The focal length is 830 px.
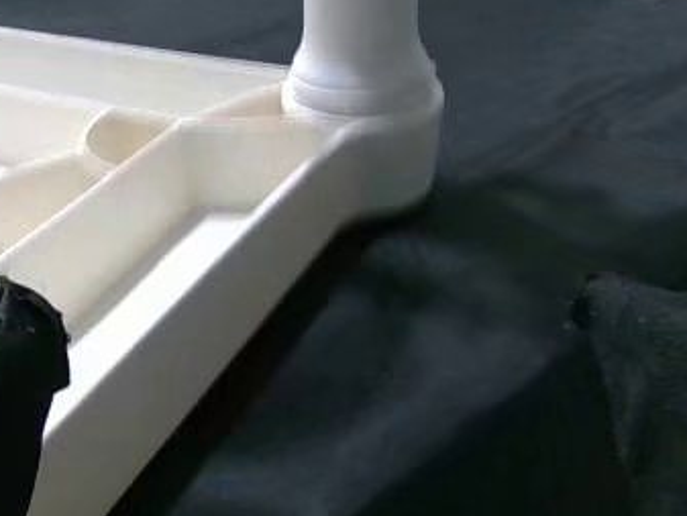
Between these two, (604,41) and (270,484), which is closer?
(270,484)

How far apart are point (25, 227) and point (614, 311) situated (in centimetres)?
18.0

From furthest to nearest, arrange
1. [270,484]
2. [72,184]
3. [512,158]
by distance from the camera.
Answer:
[512,158], [72,184], [270,484]

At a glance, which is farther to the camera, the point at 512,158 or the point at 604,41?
the point at 604,41

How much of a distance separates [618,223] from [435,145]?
0.066 meters

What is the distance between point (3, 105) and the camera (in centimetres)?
30.1

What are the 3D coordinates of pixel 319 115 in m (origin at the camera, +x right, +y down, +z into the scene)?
(-0.009, -0.046, 0.266)

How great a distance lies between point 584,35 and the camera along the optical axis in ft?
1.471

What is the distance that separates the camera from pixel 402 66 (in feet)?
0.872

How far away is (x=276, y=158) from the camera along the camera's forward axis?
26.5 cm

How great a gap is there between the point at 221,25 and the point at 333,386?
29.0 cm

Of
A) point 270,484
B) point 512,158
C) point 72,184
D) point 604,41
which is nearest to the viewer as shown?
point 270,484

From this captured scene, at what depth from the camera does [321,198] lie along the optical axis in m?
0.249

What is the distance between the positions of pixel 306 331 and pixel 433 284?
0.042 meters

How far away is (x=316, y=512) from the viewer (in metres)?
0.182

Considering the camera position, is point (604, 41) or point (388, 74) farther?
point (604, 41)

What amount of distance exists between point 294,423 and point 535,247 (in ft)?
0.344

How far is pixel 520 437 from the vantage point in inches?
8.55

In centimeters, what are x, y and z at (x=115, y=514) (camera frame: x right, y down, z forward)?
(-5.0, 5.6, 17.8)

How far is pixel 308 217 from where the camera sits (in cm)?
24.5

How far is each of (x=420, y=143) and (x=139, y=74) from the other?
114 mm

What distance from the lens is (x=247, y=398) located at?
209mm

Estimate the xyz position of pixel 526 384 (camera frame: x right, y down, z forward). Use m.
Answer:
(0.047, 0.033, 0.218)
